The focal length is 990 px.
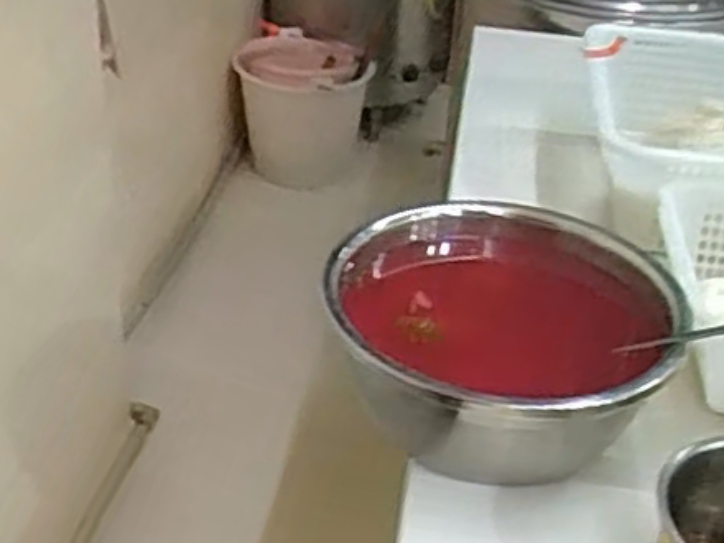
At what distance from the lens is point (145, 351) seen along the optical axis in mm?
1935

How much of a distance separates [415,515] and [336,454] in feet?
3.451

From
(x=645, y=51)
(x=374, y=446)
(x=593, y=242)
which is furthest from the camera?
(x=374, y=446)

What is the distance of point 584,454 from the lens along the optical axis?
2.338 feet

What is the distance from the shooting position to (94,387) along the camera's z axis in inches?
70.83

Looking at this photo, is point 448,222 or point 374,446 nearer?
point 448,222

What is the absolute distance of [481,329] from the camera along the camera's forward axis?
88.0 centimetres

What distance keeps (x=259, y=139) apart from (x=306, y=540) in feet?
4.796

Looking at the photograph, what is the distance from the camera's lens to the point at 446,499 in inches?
28.09

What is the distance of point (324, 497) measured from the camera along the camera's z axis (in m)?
1.714

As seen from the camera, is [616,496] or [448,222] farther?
[448,222]

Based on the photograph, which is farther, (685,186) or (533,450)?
(685,186)

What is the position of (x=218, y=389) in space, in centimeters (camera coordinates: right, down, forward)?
(-27.6, 22.6, 191.0)

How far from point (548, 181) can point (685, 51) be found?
274mm

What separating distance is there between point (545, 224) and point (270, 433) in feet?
3.645

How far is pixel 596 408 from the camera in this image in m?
0.640

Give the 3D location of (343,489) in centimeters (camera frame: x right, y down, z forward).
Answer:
(-3.2, 37.1, 168.9)

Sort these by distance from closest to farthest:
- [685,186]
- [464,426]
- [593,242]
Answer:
1. [464,426]
2. [593,242]
3. [685,186]

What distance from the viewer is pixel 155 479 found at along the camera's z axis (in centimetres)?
185.6

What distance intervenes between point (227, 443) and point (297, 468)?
15.0 centimetres

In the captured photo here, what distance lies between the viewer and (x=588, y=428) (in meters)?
0.676

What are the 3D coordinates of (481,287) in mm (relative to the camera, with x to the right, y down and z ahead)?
(106, 14, 876)

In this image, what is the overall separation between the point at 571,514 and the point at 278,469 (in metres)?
1.159
